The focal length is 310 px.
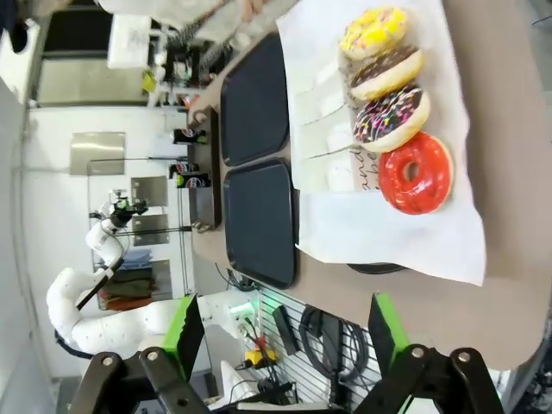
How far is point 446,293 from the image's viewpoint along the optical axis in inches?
11.92

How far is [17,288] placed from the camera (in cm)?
241.0

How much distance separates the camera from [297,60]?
1.520 ft

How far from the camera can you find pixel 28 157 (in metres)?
2.72

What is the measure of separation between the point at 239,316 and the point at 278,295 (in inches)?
9.52

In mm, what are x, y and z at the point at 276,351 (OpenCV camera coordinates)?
(16, 438, 962)

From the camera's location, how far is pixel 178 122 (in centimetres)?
342.7

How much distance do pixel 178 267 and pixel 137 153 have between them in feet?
4.63

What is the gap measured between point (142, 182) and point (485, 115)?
351.8 centimetres

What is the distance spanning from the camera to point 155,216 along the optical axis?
3431 millimetres

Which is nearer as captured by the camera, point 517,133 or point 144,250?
point 517,133

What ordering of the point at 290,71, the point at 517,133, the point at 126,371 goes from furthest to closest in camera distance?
the point at 290,71 > the point at 517,133 > the point at 126,371

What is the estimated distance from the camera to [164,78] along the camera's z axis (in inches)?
86.44

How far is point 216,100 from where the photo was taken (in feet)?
2.72

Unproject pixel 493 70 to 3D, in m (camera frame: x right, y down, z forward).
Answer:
(0.214, -0.141, 0.225)

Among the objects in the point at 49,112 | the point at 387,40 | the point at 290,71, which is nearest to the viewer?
the point at 387,40

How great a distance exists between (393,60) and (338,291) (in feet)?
1.14

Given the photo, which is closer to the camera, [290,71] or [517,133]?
[517,133]

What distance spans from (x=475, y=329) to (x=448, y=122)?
215 millimetres

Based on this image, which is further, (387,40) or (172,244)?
(172,244)

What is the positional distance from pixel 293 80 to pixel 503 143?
33.3 cm

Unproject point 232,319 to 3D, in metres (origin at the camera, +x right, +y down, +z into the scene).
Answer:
(-0.141, 0.373, 1.096)

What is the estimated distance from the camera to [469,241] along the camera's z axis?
251 millimetres
